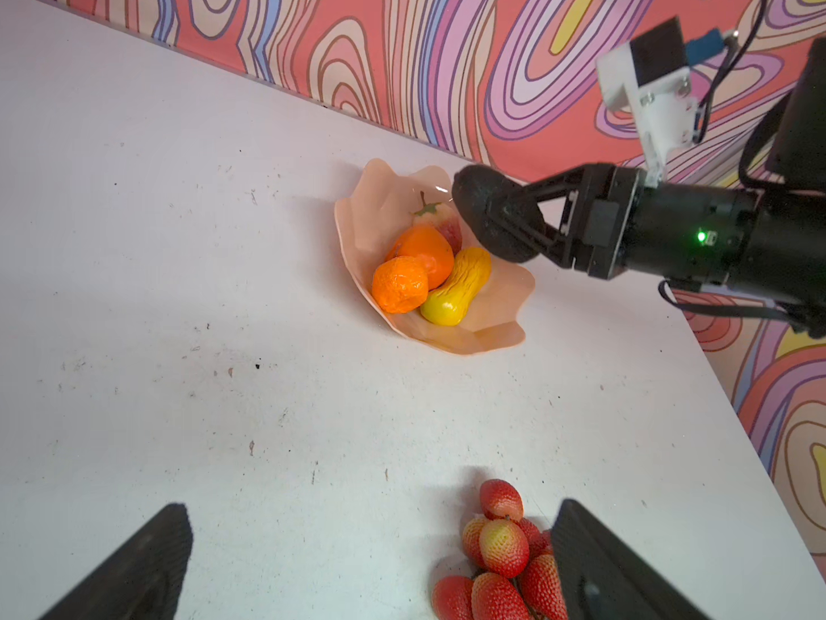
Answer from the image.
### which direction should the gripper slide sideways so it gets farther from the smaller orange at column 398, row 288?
left

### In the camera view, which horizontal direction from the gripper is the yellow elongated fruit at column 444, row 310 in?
right

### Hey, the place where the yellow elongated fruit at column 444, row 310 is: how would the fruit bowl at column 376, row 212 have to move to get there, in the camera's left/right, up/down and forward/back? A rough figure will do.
7cm to the right, 11cm down and 4cm back

